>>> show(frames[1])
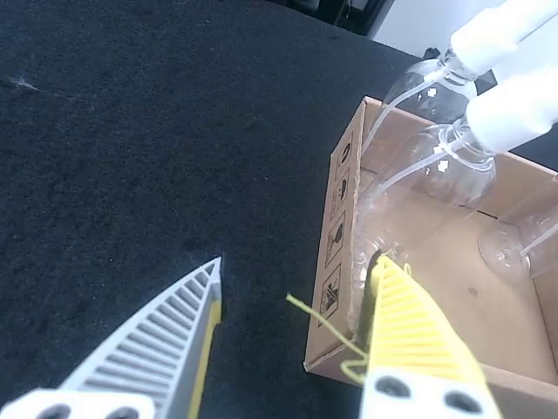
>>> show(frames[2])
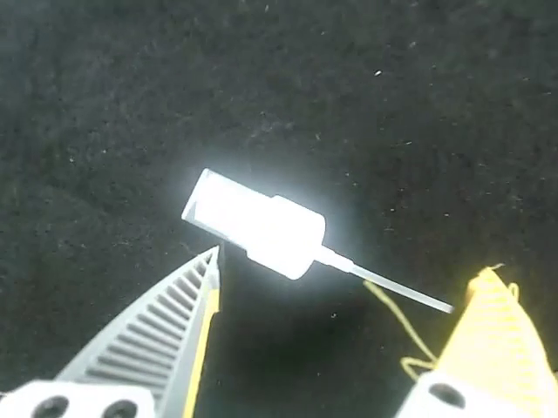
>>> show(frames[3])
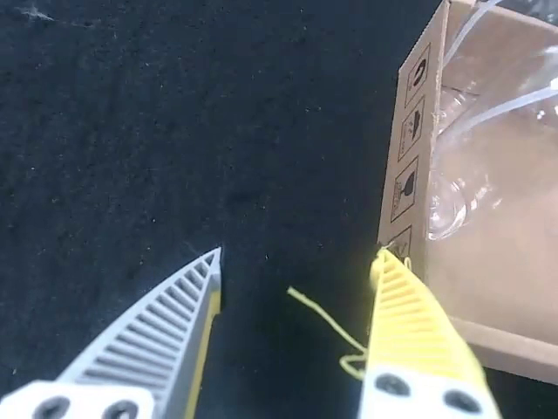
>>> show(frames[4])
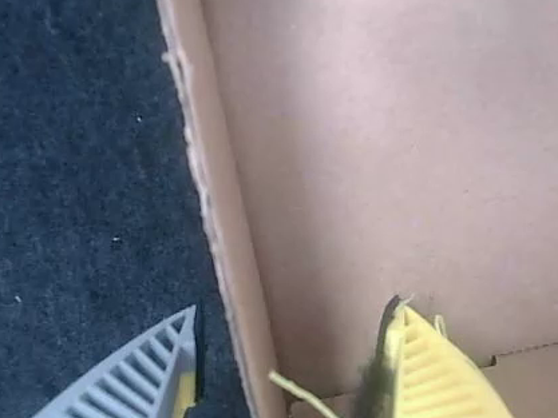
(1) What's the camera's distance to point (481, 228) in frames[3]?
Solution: 19.8 cm.
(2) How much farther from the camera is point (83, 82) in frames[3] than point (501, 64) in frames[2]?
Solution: 6.9 cm.
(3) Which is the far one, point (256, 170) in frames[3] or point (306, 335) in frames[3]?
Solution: Point (256, 170) in frames[3].
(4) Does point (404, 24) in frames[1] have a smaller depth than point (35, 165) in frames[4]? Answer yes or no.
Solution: No.
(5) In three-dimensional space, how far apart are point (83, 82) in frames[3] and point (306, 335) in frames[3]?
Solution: 16.4 cm.
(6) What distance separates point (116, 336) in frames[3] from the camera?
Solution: 8.9 cm.
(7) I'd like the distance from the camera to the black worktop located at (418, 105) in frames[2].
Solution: 13.3 cm.
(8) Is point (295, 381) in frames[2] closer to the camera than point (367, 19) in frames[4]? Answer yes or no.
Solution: No.
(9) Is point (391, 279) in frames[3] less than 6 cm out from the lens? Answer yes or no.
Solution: No.
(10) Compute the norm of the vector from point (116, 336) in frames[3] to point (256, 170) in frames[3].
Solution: 11.9 cm.
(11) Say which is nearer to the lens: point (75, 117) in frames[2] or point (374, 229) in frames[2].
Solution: Point (75, 117) in frames[2].
